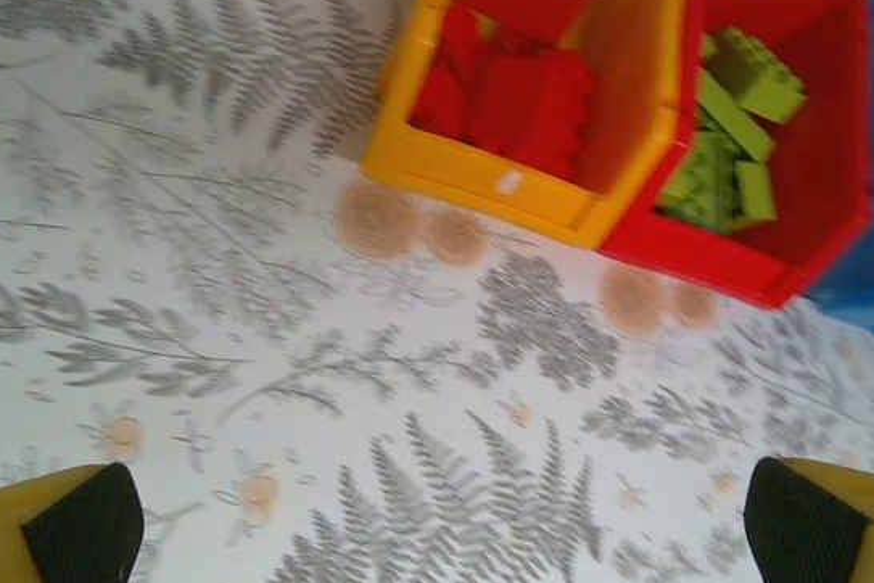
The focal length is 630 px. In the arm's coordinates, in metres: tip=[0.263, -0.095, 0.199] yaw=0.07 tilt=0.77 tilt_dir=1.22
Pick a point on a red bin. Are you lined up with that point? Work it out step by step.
Red bin: at (829, 116)
Going straight down, the gripper lands at: (273, 443)
Offset right in the image: about 0.273 m
Offset up in the image: about 0.163 m
Image right, in the arm's axes = (cos(yaw), sin(yaw)) = (cos(0.07), sin(0.07)) = (0.998, 0.070)
Image up, in the arm's axes = (-sin(yaw), cos(yaw)) = (-0.070, 0.998)
Move = offset right * image right + offset up * image up = 0.273 * (0.998, 0.070) + 0.163 * (-0.070, 0.998) = (0.261, 0.182) m
Target = tip + move = (0.263, -0.095) + (0.261, 0.182) = (0.524, 0.087) m
Distance to move = sqrt(0.261^2 + 0.182^2) = 0.318 m
Lined up (within 0.02 m)? 0.318 >= 0.02, so no
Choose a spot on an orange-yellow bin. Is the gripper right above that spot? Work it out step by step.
Orange-yellow bin: at (475, 182)
Going straight down, the gripper lands at: (273, 443)
Offset right in the image: about 0.077 m
Offset up in the image: about 0.111 m
Image right, in the arm's axes = (cos(yaw), sin(yaw)) = (cos(0.07), sin(0.07)) = (0.998, 0.070)
Image up, in the arm's axes = (-sin(yaw), cos(yaw)) = (-0.070, 0.998)
Move = offset right * image right + offset up * image up = 0.077 * (0.998, 0.070) + 0.111 * (-0.070, 0.998) = (0.069, 0.116) m
Target = tip + move = (0.263, -0.095) + (0.069, 0.116) = (0.332, 0.021) m
Distance to move = sqrt(0.069^2 + 0.116^2) = 0.135 m
Lined up (within 0.02 m)? 0.135 >= 0.02, so no
